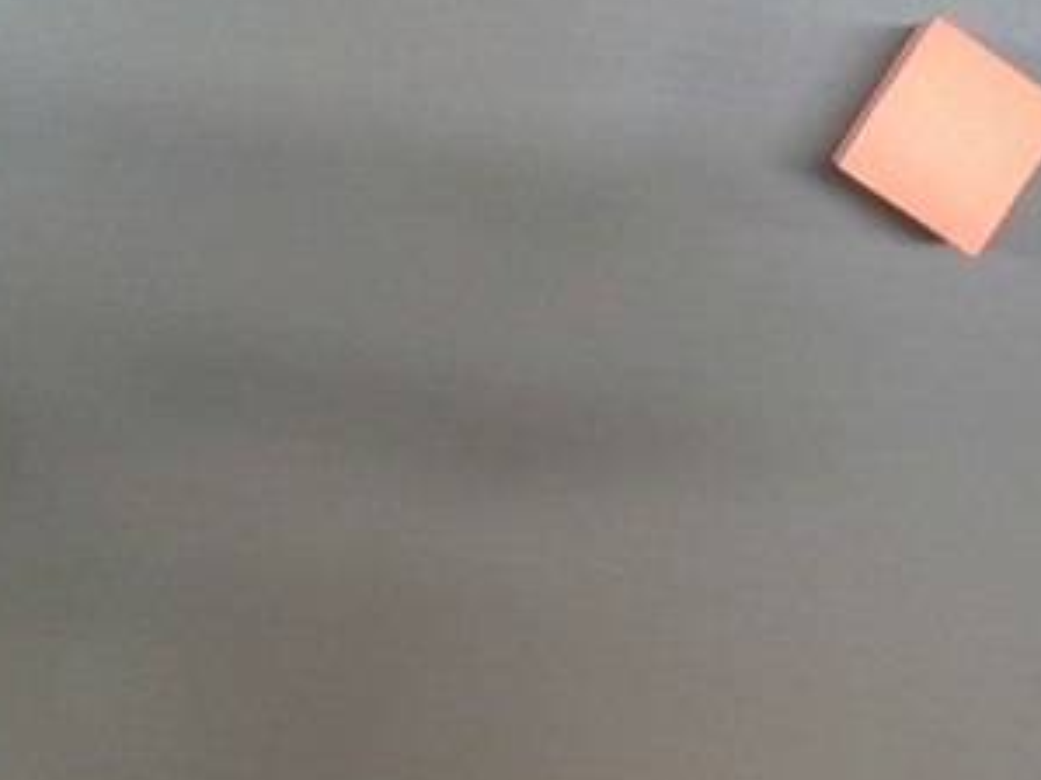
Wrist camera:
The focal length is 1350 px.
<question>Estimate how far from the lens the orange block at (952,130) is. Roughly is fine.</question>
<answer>19in</answer>
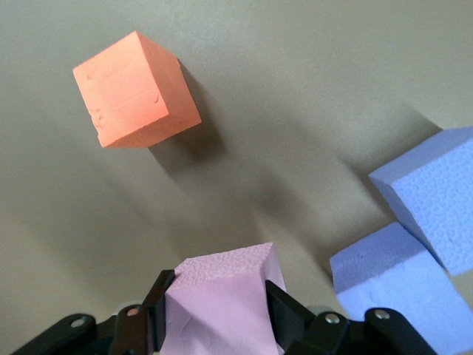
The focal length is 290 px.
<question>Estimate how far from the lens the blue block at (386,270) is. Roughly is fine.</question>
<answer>6in</answer>
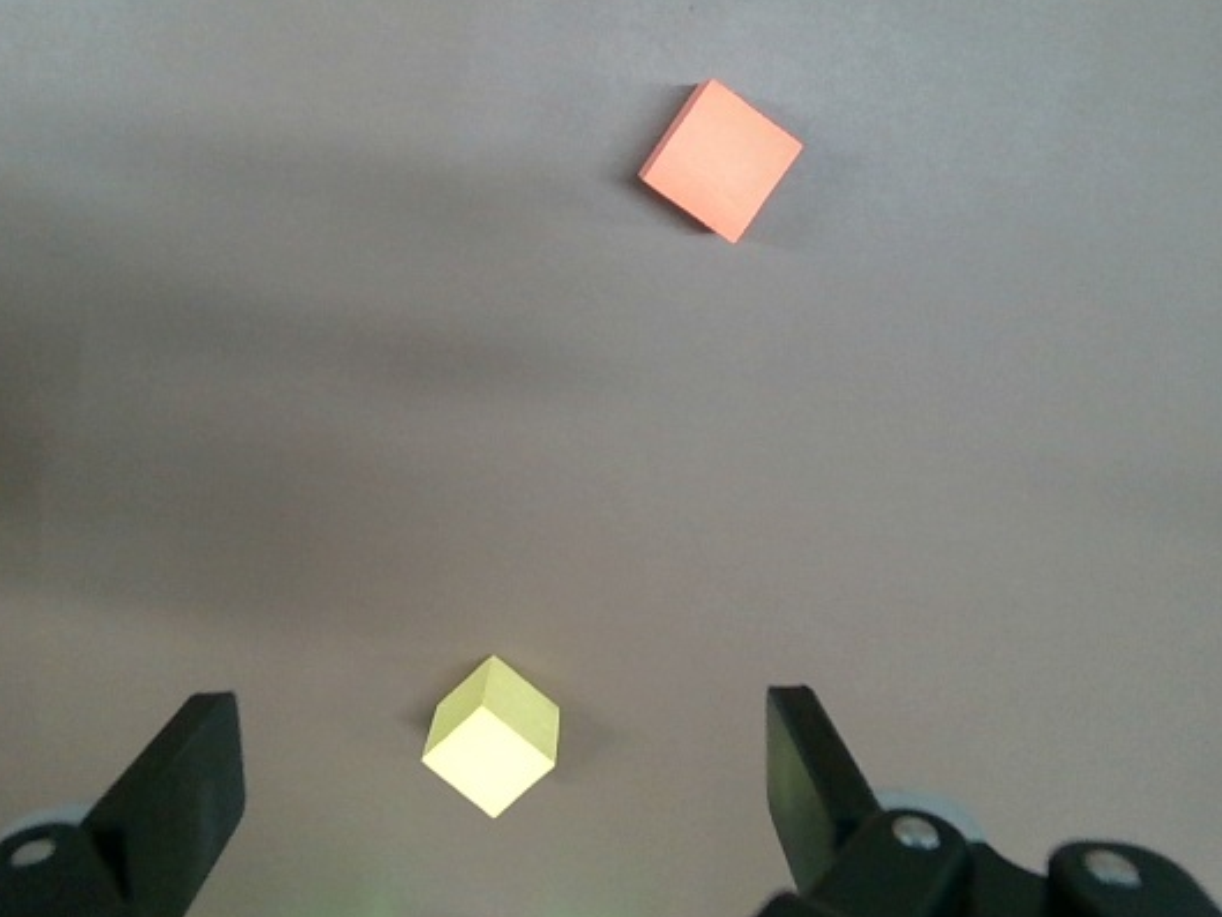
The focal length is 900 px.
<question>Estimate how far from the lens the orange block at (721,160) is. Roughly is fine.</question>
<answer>18in</answer>
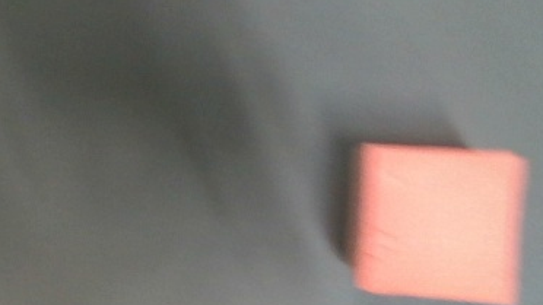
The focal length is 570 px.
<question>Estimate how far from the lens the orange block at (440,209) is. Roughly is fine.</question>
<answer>9in</answer>
